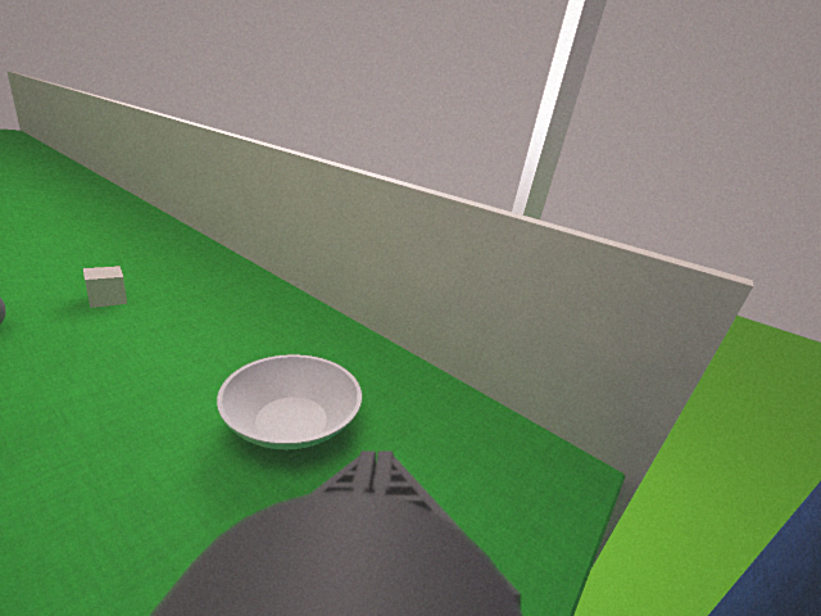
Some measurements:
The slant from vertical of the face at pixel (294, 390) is 53 deg.
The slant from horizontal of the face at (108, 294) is 90 deg.
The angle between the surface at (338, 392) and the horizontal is 47 deg.
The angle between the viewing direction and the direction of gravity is 66 deg.
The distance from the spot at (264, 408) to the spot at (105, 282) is 0.23 metres.
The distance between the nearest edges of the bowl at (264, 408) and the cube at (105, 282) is 0.20 metres.
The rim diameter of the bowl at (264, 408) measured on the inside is 0.09 metres.
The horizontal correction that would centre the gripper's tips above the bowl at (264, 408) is 0.13 metres.
